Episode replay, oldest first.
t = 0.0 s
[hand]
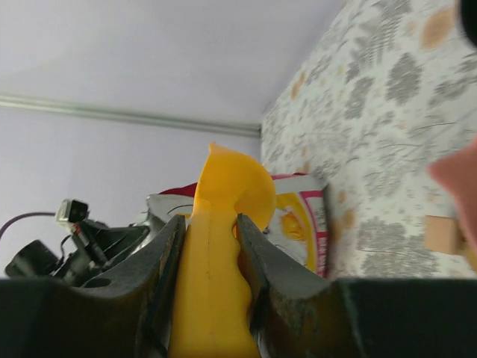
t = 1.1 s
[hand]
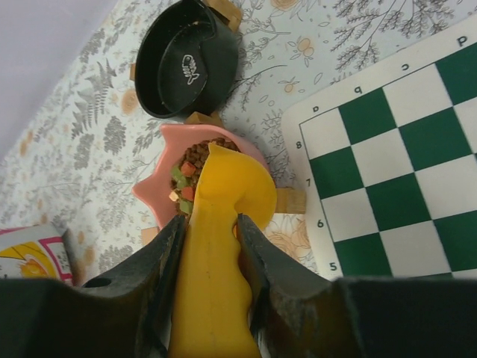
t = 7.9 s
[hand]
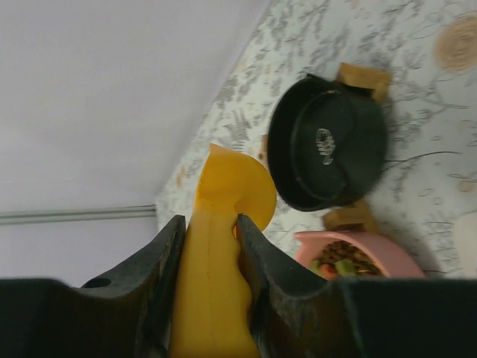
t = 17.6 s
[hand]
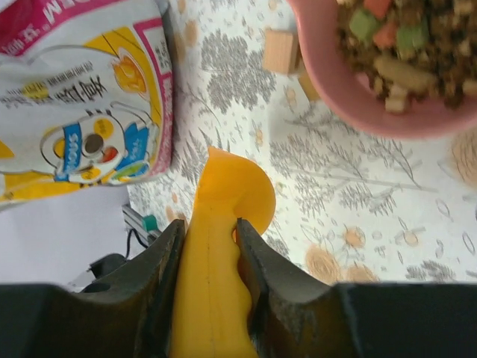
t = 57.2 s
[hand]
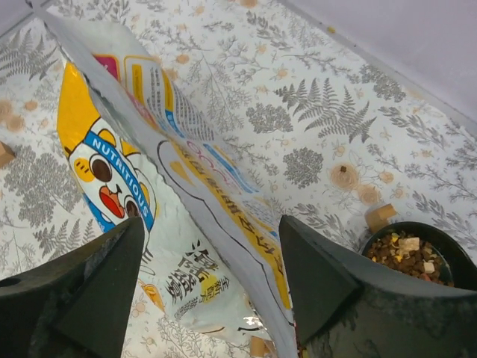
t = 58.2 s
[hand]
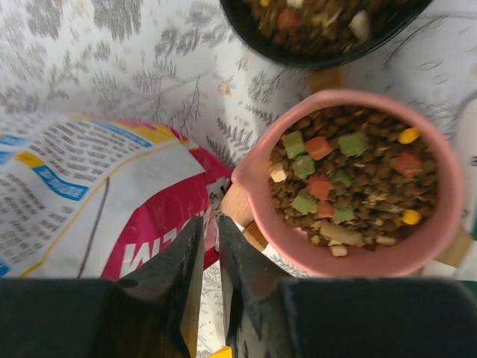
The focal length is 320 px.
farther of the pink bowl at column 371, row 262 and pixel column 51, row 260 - the pink bowl at column 371, row 262
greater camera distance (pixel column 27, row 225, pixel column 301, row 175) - pixel column 301, row 175
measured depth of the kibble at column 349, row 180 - 21.8 centimeters
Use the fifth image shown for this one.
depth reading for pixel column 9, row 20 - 59.0 centimeters
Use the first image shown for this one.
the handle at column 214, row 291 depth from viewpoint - 8.8 centimeters
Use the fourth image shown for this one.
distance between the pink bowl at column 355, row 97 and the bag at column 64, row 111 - 25.9 centimeters
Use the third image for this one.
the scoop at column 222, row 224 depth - 13.2 centimeters
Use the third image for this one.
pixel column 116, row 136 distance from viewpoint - 67.2 centimeters
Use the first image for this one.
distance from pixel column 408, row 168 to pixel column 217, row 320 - 35.5 centimeters
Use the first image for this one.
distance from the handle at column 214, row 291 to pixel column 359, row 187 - 41.0 centimeters
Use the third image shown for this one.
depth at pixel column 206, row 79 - 59.0 centimeters
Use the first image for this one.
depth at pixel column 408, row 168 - 37.2 centimeters
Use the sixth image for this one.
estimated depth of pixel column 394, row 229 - 22.2 centimeters
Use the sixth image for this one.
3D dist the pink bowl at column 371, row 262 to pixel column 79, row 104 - 31.7 centimeters
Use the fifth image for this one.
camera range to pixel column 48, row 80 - 52.6 centimeters
